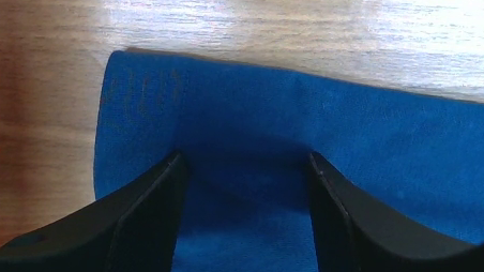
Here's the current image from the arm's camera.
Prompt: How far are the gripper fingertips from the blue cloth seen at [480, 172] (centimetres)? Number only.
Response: 8.6

